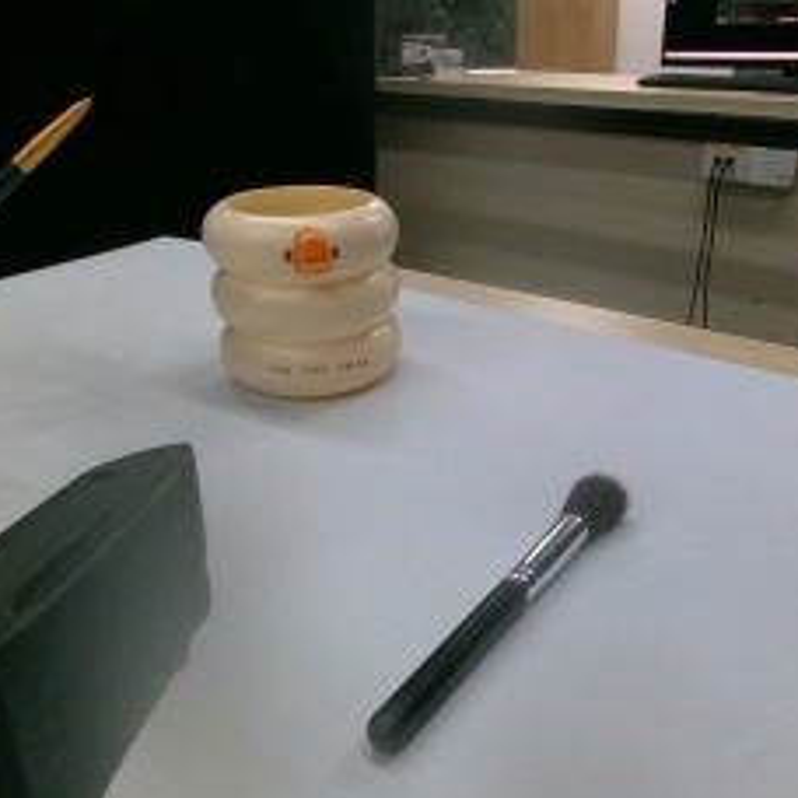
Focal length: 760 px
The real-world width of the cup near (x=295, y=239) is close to 9.7cm.
